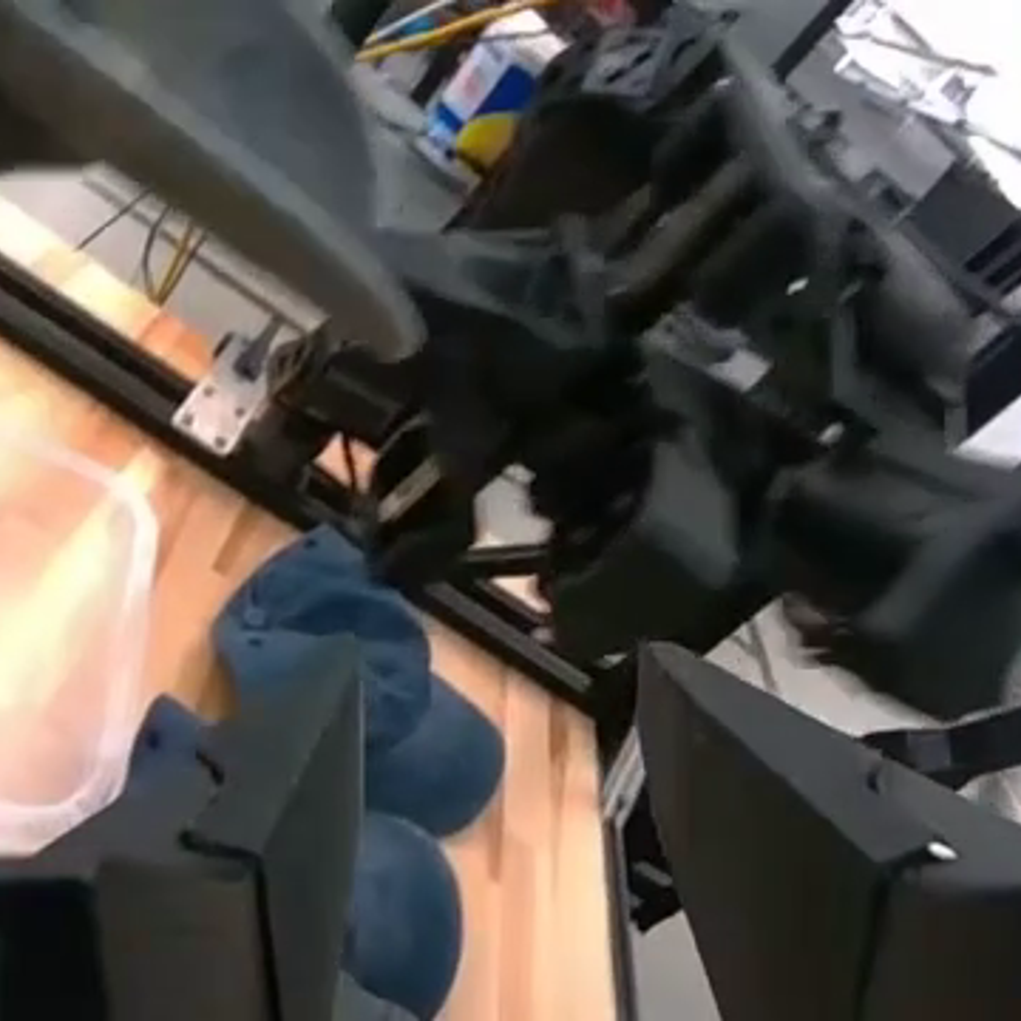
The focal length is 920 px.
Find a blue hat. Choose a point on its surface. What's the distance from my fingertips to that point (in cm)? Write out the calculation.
Where the fingertips would meet: at (516, 679), depth: about 11.0 cm
Blue hat: at (313, 597), depth: about 61.8 cm
Forward = object depth - fingertip depth = 61.8 - 11.0 = 50.8 cm
Right of the fingertips: about -8.9 cm
Down from the fingertips: about 3.3 cm
Distance = sqrt(forward^2 + right^2 + down^2) = sqrt(50.8^2 + (-8.9)^2 + 3.3^2) = 51.7 cm
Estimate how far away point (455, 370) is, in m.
0.26
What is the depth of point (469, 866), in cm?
59.5
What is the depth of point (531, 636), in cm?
81.5
